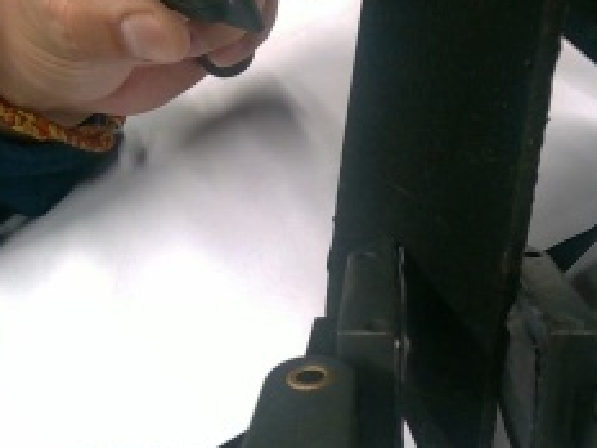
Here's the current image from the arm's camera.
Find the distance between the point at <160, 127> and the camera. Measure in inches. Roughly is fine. 12 inches, roughly.
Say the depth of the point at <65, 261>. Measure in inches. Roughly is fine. Somewhere near 10 inches.
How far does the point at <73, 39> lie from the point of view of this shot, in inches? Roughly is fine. Depth: 7 inches.
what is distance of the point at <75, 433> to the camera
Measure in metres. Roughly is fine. I'd say 0.19 metres.
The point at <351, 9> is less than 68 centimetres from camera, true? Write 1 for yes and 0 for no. 1
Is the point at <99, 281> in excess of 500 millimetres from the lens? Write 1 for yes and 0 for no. 0
